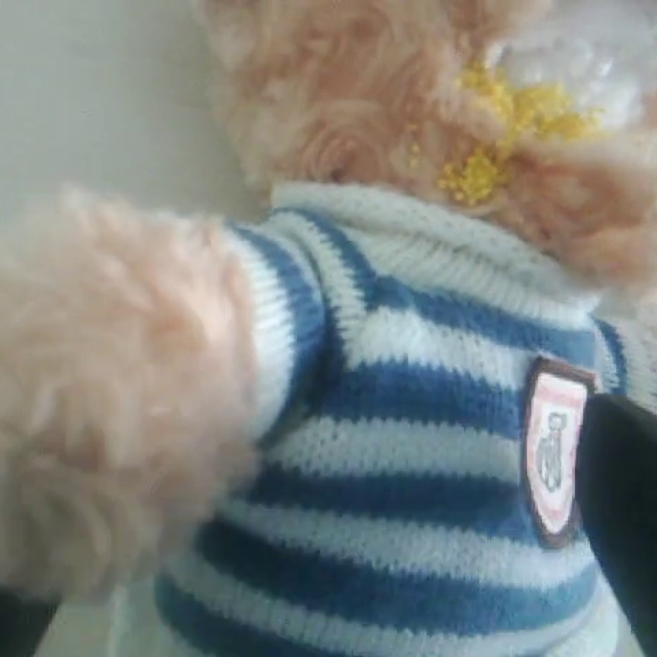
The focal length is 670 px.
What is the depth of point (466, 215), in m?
0.130
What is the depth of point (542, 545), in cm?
12.7
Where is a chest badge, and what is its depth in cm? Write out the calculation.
Pixel: (556, 444)
Endpoints: (541, 536), (564, 362)
Size in the image = sqrt((564 - 541)**2 + (536 - 362)**2) = 176 px
Actual size ~ 3.4 cm
Depth = focal length * actual size / size in the image = 670 * 3.4 / 176 = 12.9 cm
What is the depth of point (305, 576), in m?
0.111
